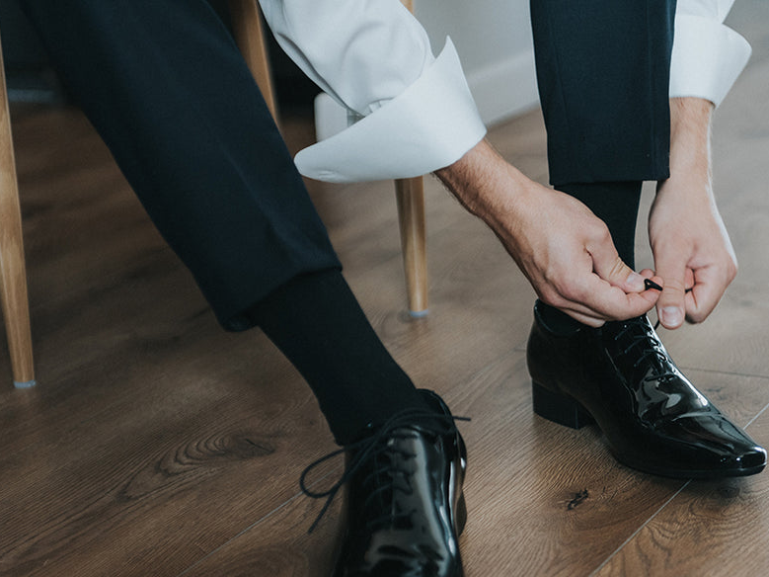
The camera sees the black patent leather shoe seen at <401, 535> at a depth of one hundred eighteen centimetres.
The nearer to the camera, of the shoelace seen at <373, 452> and the shoe sole seen at <584, 417>, is the shoelace.
